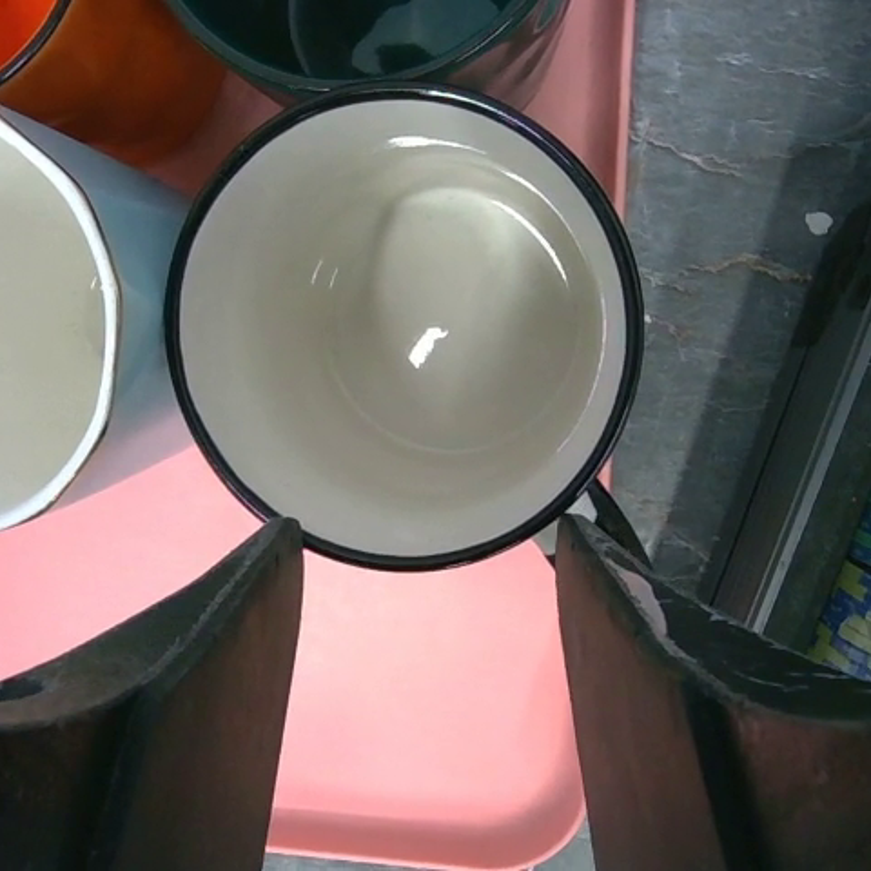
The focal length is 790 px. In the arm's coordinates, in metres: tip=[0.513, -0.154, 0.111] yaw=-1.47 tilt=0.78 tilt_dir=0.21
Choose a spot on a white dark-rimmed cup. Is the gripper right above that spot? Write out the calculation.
White dark-rimmed cup: pixel (336, 254)
Spot straight below the gripper: (429, 531)
Error right in the image ≈ -0.025 m
Error up in the image ≈ 0.058 m
Image right, in the arm's axes = (cos(yaw), sin(yaw)) = (cos(-1.47), sin(-1.47)) = (0.101, -0.995)
Image up, in the arm's axes = (-sin(yaw), cos(yaw)) = (0.995, 0.101)
Move = error right · image right + error up · image up = -0.025 · (0.101, -0.995) + 0.058 · (0.995, 0.101) = (0.055, 0.031) m
New position = tip + move = (0.513, -0.154) + (0.055, 0.031) = (0.568, -0.123) m
Distance to move = √(0.055² + 0.031²) = 0.063 m
Lined up (within 0.02 m)? 0.063 ≥ 0.02, so no
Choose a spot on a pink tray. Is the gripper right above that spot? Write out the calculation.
Pink tray: pixel (427, 761)
Spot straight below the gripper: (429, 531)
Error right in the image ≈ -0.012 m
Error up in the image ≈ -0.100 m
Image right, in the arm's axes = (cos(yaw), sin(yaw)) = (cos(-1.47), sin(-1.47)) = (0.101, -0.995)
Image up, in the arm's axes = (-sin(yaw), cos(yaw)) = (0.995, 0.101)
Move = error right · image right + error up · image up = -0.012 · (0.101, -0.995) + (-0.100) · (0.995, 0.101) = (-0.101, 0.002) m
New position = tip + move = (0.513, -0.154) + (-0.101, 0.002) = (0.412, -0.152) m
Distance to move = √((-0.101)² + 0.002²) = 0.101 m
Lined up (within 0.02 m)? 0.101 ≥ 0.02, so no
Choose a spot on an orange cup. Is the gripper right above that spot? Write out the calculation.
Orange cup: pixel (95, 64)
Spot straight below the gripper: (429, 531)
Error right in the image ≈ -0.077 m
Error up in the image ≈ 0.098 m
Image right, in the arm's axes = (cos(yaw), sin(yaw)) = (cos(-1.47), sin(-1.47)) = (0.101, -0.995)
Image up, in the arm's axes = (-sin(yaw), cos(yaw)) = (0.995, 0.101)
Move = error right · image right + error up · image up = -0.077 · (0.101, -0.995) + 0.098 · (0.995, 0.101) = (0.090, 0.087) m
New position = tip + move = (0.513, -0.154) + (0.090, 0.087) = (0.603, -0.067) m
Distance to move = √(0.090² + 0.087²) = 0.125 m
Lined up (within 0.02 m)? 0.125 ≥ 0.02, so no
